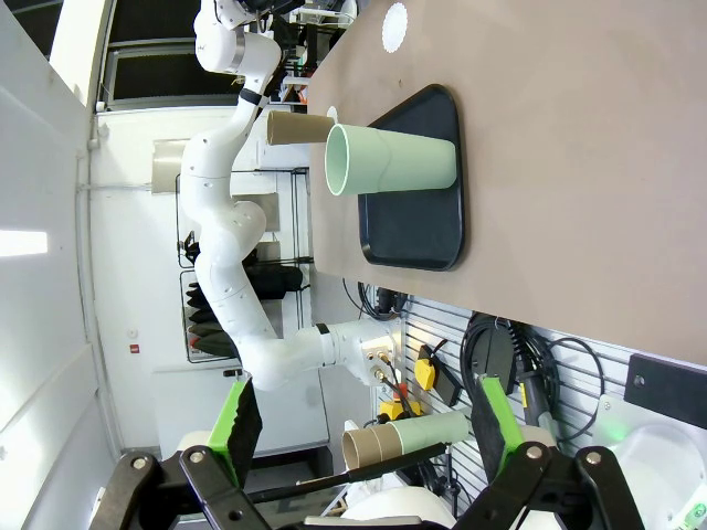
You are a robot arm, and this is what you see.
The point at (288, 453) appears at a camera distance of four hundred eighty-four centimetres.
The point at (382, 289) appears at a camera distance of one hundred two centimetres.
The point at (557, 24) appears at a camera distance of thirty-one centimetres.
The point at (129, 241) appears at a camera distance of three hundred sixty-five centimetres.
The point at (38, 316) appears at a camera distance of two hundred thirty-five centimetres.
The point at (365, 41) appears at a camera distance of seventy-three centimetres.
